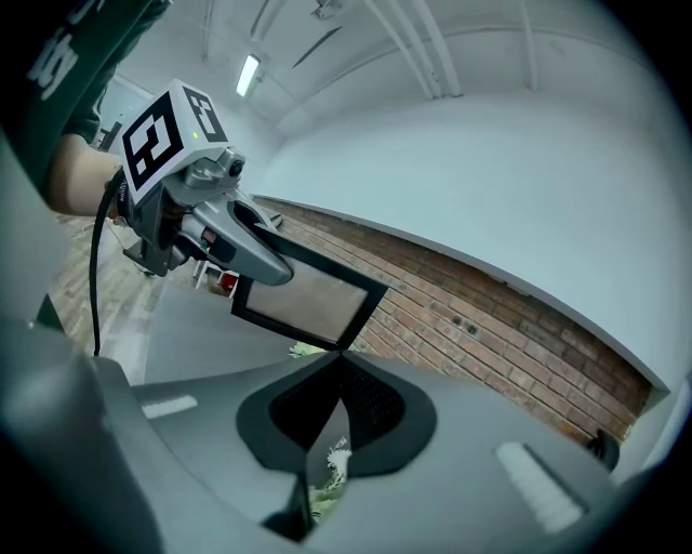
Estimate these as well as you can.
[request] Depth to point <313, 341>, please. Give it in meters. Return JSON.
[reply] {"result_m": 0.20}
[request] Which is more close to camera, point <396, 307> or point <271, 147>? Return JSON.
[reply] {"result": "point <396, 307>"}
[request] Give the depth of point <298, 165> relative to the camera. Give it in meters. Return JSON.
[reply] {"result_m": 1.89}
